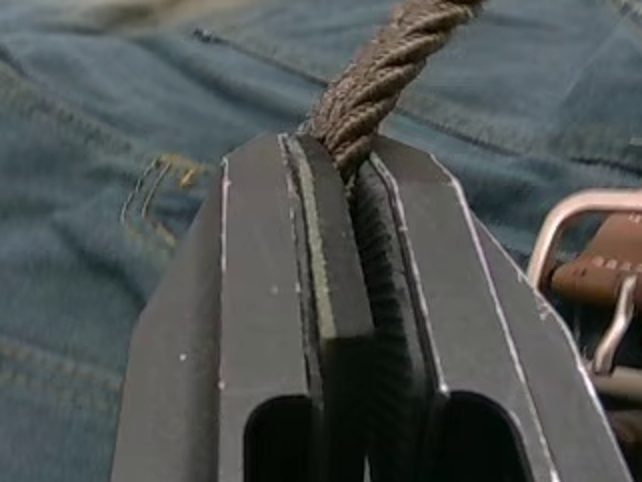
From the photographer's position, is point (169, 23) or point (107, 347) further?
point (169, 23)

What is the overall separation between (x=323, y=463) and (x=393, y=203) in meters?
0.024

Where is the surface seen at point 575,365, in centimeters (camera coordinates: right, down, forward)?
(2.0, 0.9, 6.4)

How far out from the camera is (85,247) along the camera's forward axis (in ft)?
0.725

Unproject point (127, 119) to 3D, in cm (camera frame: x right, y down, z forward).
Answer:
(-6.8, -4.3, 27.1)

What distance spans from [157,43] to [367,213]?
10.39 inches

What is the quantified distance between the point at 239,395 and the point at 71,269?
0.169m

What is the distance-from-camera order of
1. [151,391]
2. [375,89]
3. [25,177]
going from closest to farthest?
[151,391], [375,89], [25,177]

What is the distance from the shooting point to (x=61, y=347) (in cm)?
19.6

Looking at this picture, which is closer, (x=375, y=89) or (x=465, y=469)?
(x=465, y=469)

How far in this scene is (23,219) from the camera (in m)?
0.236

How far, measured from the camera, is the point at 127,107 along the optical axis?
0.910ft

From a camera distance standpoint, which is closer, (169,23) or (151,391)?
(151,391)

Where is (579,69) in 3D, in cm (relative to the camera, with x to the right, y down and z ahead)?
(9.1, -6.1, 28.1)

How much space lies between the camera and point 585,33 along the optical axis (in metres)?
0.307

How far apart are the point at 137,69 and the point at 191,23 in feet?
0.185

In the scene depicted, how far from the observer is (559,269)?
174 millimetres

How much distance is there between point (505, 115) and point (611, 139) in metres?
0.036

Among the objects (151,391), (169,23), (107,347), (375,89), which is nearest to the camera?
(151,391)

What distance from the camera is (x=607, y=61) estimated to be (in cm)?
27.0

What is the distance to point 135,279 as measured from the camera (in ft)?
0.684

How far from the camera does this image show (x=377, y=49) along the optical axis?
8.6 centimetres

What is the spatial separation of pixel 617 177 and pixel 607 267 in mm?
73
